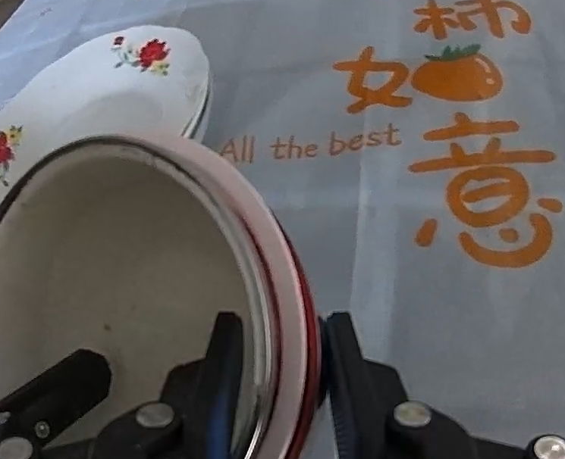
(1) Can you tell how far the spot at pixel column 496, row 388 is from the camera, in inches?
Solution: 6.5
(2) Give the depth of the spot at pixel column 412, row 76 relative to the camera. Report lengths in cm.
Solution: 26.2
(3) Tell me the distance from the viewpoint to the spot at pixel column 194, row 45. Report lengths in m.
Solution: 0.264
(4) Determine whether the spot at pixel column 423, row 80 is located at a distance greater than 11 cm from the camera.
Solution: Yes.
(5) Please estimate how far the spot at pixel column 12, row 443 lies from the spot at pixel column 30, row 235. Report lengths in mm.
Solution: 84
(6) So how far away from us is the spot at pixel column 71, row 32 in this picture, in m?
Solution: 0.421
